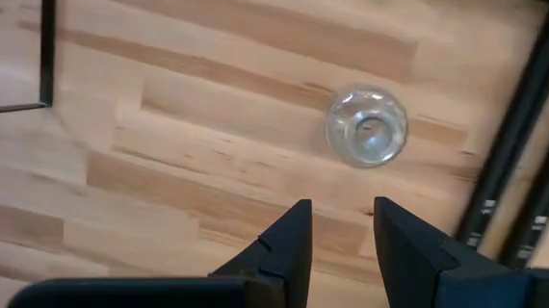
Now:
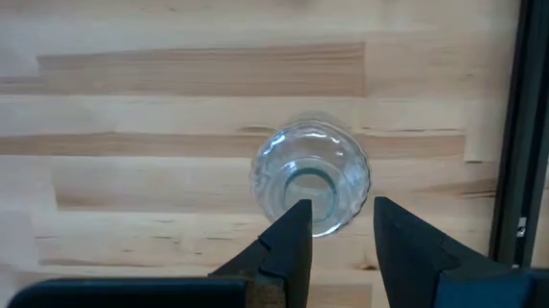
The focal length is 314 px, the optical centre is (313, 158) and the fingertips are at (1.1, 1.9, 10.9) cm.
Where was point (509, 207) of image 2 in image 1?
[482, 191]
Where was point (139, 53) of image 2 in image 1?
[245, 2]
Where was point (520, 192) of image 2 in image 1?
[493, 183]
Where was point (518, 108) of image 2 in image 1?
[509, 122]
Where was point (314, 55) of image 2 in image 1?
[378, 42]
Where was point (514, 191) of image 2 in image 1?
[489, 181]
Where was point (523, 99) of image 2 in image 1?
[514, 117]
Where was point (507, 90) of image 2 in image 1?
[505, 108]
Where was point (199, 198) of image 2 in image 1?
[258, 129]
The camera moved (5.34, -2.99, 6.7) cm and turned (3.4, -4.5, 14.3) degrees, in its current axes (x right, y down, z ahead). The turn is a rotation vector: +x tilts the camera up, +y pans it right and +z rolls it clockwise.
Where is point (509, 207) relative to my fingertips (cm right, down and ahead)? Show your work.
Same point in image 1: (482, 191)
Lens distortion: small
Corrected for the turn = (482, 191) rotated by (-3.4, 4.5, -14.3) degrees = (521, 163)
Disparity in y = 163 − 207 = -44 px
Pixels from centre = 163 − 158 = 5 px
Depth = (focal length × move down − pixels from centre × move ahead) / disparity = (314 × (-2.99) − 5 × 6.7) / (-44) = (-938.86 − 33.5) / (-44) = -972.36 / (-44) = 22.1 cm
Right of the camera = (x − centre x) × depth / focal length = (509 − 313) × 22.1 / 314 = 13.8 cm
Down from the camera = (y − centre y) × depth / focal length = (207 − 158) × 22.1 / 314 = 3.4 cm
From the fingertips = (right, down, depth) − fingertips = (13.8, 3.4, 22.1) − (1.1, 1.9, 10.9) = (12.7, 1.5, 11.2) cm
Is that point where the fingertips would close? no
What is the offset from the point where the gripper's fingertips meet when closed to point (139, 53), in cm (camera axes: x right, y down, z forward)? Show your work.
Same point in image 1: (245, 2)
Lens distortion: small
Corrected for the turn = (245, 2) rotated by (-3.4, 4.5, -14.3) degrees = (239, 44)
Disparity in x = 239 − 139 = 100 px
Pixels from centre = 239 − 313 = -74 px
Depth = (focal length × move right − pixels from centre × move ahead) / disparity = (314 × 5.34 − (-74) × 6.7) / 100 = (1676.76 − (-495.8)) / 100 = 2172.56 / 100 = 21.7 cm
Right of the camera ≈ -12.1 cm
Down from the camera ≈ -7.4 cm
From the fingertips = (right, down, depth) − fingertips = (-12.1, -7.4, 21.7) − (1.1, 1.9, 10.9) = (-13.2, -9.3, 10.8) cm
Is that point where the fingertips would close? no
